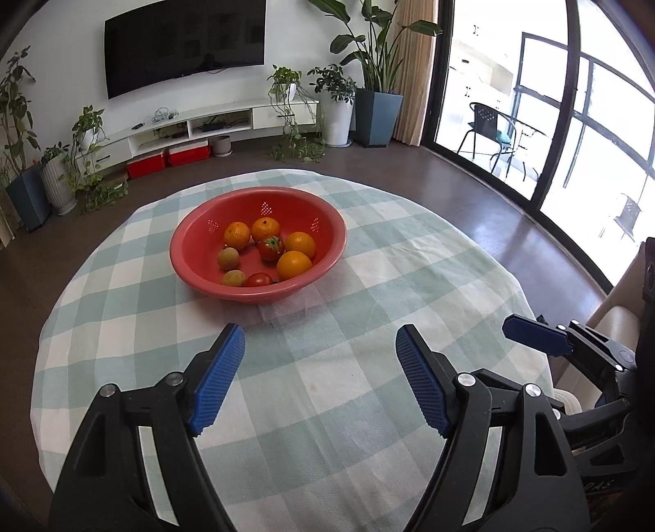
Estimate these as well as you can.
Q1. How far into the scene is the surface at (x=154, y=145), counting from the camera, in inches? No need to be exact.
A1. About 61 inches

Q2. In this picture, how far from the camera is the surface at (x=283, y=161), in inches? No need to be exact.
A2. About 70 inches

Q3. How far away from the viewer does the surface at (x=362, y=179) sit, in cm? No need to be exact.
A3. About 164 centimeters

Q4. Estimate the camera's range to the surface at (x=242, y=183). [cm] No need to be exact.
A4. About 47 centimeters

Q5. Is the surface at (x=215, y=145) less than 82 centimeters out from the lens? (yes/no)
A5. No

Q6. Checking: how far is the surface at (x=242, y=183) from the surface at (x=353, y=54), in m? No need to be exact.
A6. About 2.06 meters

